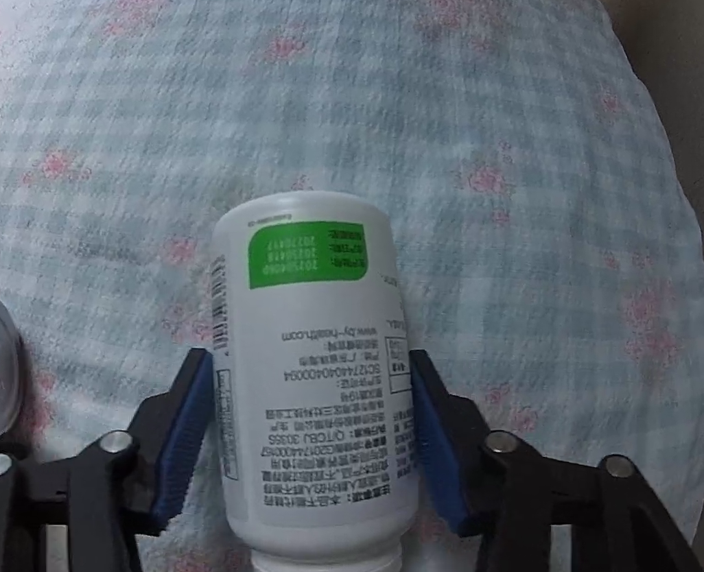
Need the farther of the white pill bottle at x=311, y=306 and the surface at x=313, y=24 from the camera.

surface at x=313, y=24

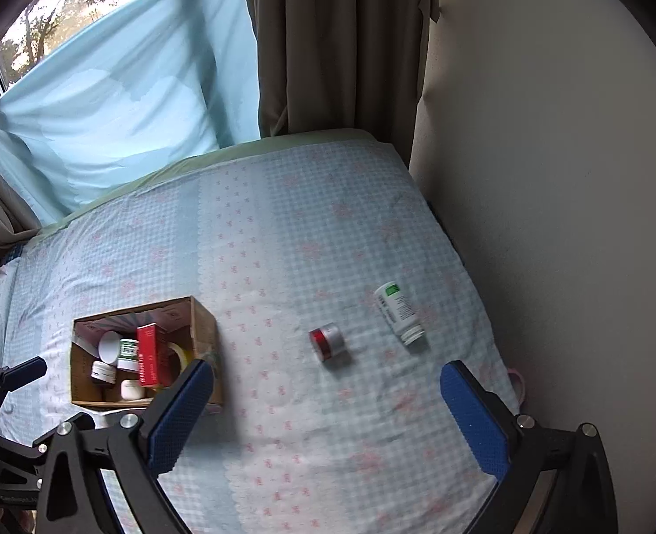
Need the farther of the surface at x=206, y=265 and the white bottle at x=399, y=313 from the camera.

surface at x=206, y=265

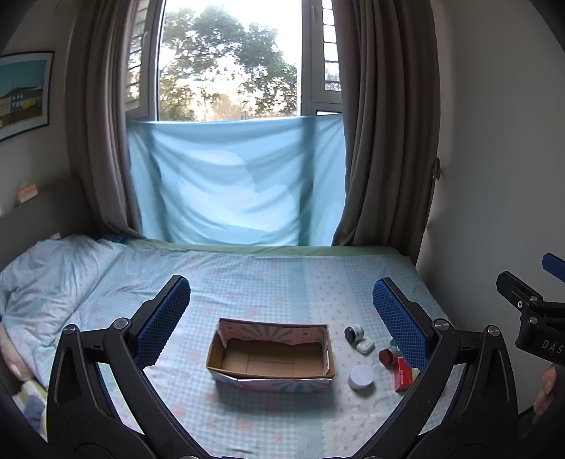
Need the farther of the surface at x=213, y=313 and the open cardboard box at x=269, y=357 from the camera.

surface at x=213, y=313

